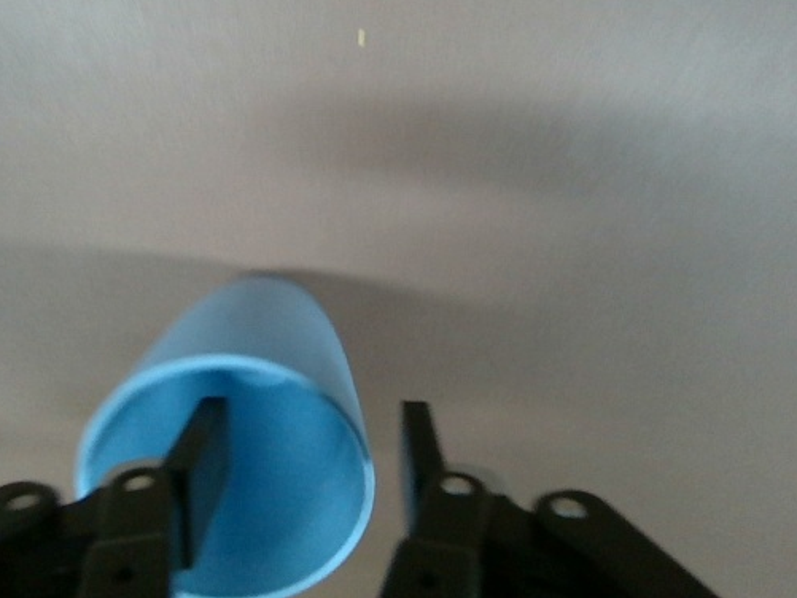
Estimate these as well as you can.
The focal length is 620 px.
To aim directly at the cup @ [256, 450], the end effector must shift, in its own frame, down.
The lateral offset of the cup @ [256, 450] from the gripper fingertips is 0.025 m left.
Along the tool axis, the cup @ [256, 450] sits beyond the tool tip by 0.061 m.
